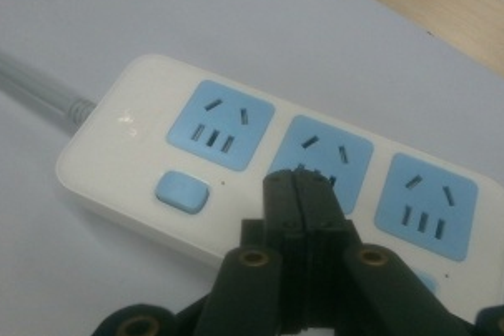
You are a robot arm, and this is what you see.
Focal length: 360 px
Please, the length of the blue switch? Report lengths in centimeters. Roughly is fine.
2
